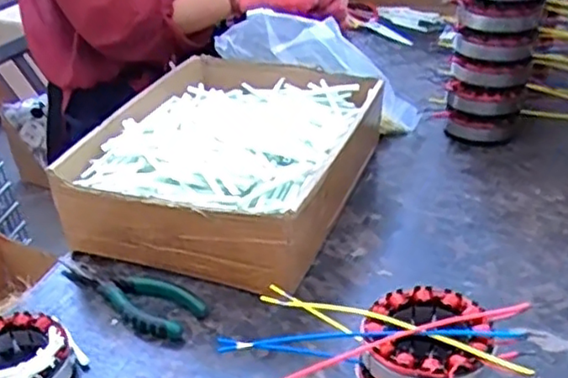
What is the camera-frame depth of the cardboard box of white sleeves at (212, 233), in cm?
69.3
